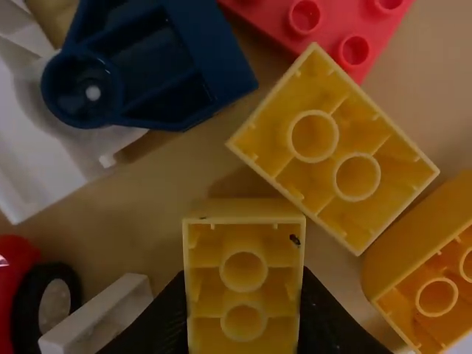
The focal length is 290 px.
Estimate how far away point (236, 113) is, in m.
0.091
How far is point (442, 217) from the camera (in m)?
0.085
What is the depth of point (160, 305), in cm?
6.7
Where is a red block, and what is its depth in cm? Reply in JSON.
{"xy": [324, 29], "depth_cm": 7.7}
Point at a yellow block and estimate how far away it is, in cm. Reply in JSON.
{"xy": [244, 250], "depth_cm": 7.2}
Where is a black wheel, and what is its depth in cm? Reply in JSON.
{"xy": [46, 296], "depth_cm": 8.1}
